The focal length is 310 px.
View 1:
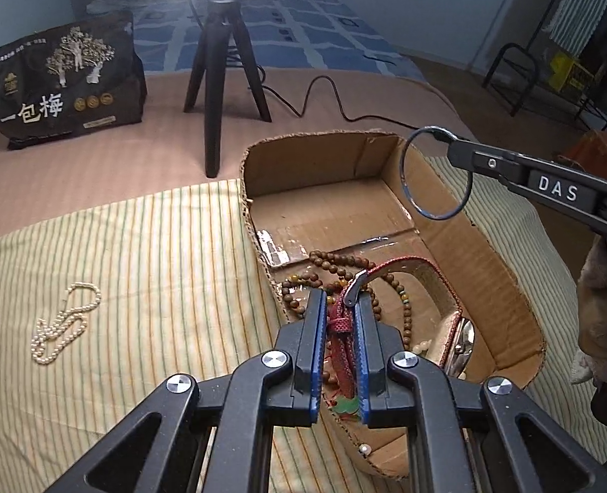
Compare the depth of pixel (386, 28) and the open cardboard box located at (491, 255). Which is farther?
pixel (386, 28)
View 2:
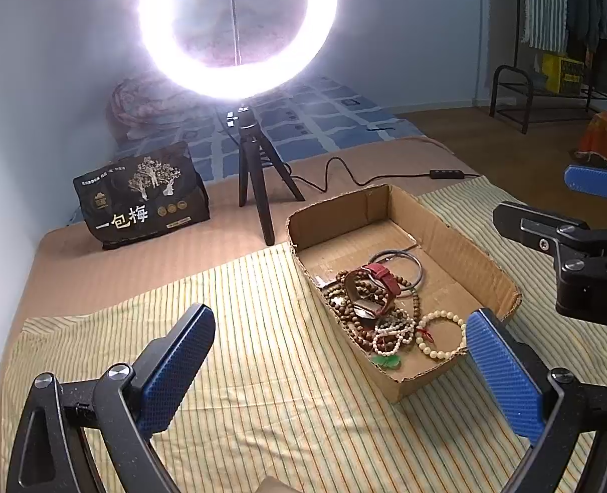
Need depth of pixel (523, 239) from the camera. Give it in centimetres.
about 11.2 centimeters
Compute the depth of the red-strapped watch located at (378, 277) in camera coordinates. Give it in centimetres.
about 30.1 centimeters
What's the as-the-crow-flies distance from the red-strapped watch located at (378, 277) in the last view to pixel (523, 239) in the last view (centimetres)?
about 19.3 centimeters
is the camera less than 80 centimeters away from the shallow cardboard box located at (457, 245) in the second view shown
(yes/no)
yes
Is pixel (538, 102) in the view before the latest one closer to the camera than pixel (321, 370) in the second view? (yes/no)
no
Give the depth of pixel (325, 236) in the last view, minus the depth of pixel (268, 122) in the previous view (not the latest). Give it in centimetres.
6.4 centimeters
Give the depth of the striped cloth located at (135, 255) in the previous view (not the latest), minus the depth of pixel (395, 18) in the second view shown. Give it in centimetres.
-114.7 centimeters
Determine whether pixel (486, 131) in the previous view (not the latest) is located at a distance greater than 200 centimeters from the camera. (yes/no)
no
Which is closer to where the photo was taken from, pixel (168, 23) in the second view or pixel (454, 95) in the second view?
pixel (168, 23) in the second view
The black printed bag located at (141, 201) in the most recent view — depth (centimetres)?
about 48.5 centimeters
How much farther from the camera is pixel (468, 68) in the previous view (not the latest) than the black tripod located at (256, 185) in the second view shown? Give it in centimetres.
117.0 centimeters
